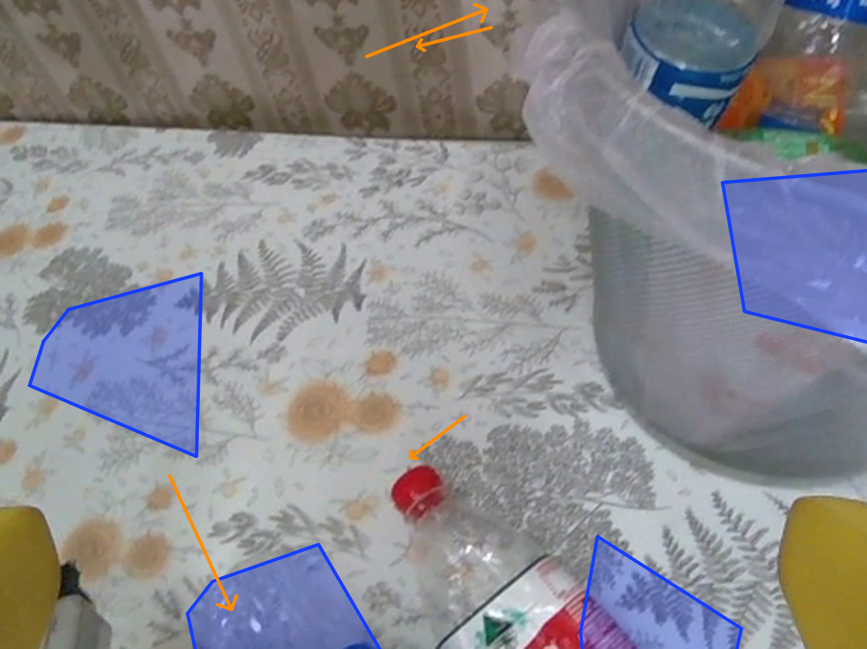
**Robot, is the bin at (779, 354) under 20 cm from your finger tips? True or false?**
False.

